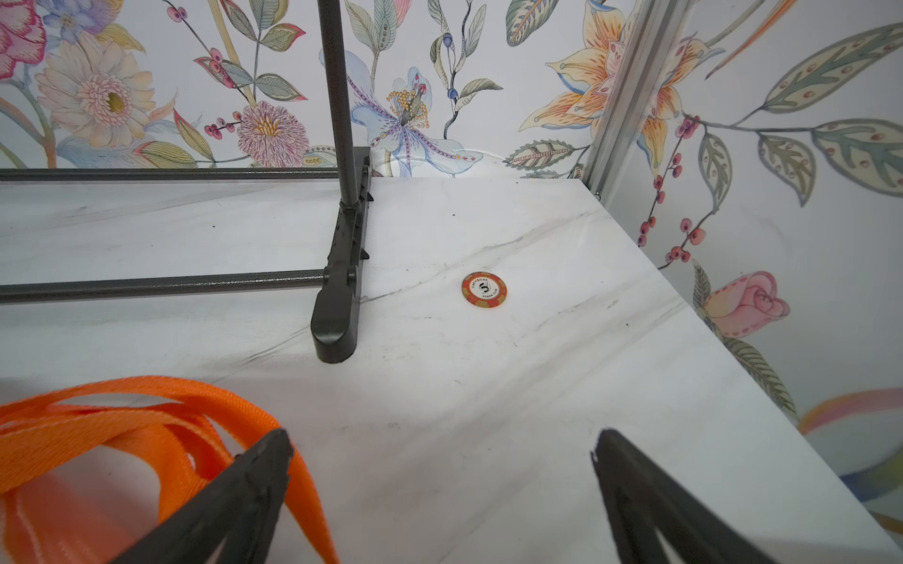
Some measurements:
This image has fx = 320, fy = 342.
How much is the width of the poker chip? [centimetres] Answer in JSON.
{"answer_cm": 4.0}

